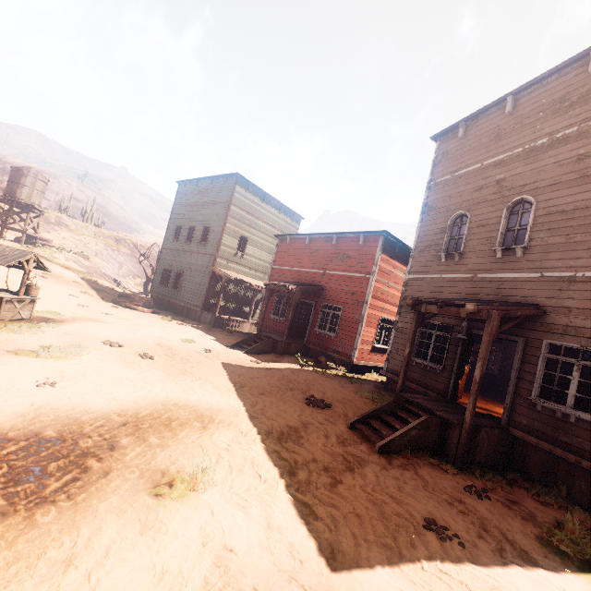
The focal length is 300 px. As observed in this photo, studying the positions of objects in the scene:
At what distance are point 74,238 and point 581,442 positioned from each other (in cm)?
4856

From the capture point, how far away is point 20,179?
25109 mm

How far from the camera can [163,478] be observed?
155 inches

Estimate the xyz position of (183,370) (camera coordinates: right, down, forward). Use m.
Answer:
(-3.36, 2.25, 8.84)

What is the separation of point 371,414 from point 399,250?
375 inches

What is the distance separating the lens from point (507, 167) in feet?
30.7

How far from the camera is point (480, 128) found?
10.7m

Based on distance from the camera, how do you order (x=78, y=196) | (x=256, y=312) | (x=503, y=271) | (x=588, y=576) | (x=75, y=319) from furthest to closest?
(x=78, y=196), (x=256, y=312), (x=75, y=319), (x=503, y=271), (x=588, y=576)

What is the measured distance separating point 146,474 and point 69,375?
390 cm

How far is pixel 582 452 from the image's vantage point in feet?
20.4

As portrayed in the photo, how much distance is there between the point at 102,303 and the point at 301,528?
1956cm

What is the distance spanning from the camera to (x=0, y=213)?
2555 cm

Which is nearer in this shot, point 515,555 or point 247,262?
point 515,555

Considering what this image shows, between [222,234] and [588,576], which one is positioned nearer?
[588,576]

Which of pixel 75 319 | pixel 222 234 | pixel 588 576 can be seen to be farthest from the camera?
pixel 222 234

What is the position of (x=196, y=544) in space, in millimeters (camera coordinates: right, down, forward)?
(-1027, 2576, 3059)

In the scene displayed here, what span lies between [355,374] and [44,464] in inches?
473

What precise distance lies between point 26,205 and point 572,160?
35.3 m

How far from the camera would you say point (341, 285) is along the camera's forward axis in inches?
592

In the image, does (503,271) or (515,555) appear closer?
(515,555)

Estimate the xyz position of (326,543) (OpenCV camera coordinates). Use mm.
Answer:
(367, 2943, 3508)

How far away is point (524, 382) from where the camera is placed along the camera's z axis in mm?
7465

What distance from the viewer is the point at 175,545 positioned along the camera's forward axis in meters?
2.99
